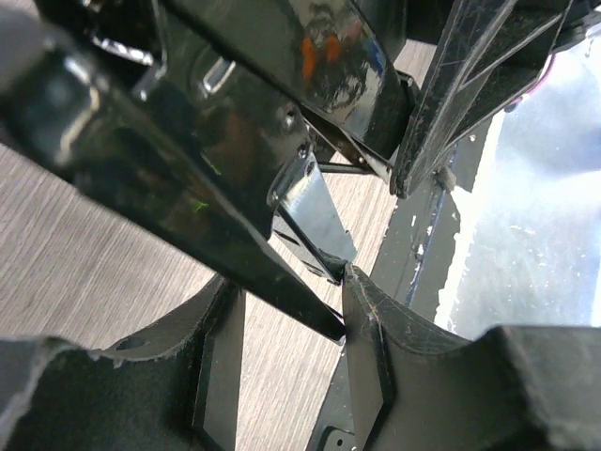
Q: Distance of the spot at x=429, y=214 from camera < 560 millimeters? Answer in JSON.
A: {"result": true}
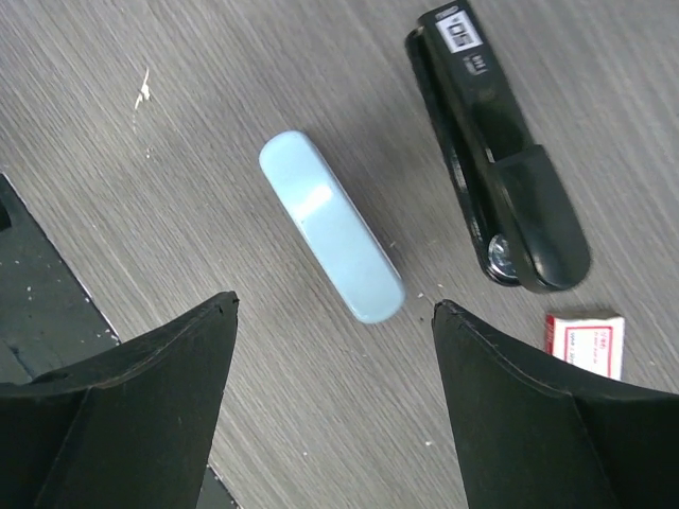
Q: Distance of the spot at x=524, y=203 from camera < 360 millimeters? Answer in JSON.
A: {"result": true}
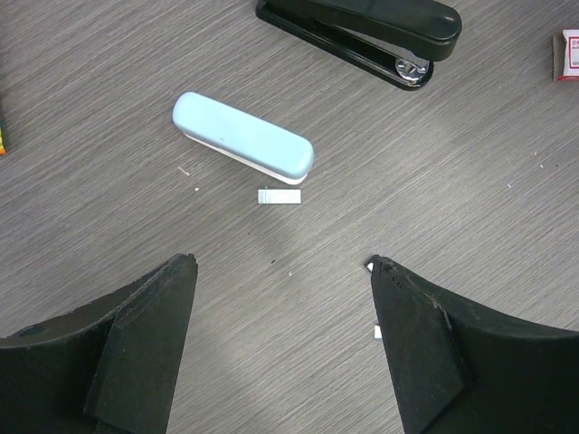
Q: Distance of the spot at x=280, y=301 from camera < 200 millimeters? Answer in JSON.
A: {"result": false}
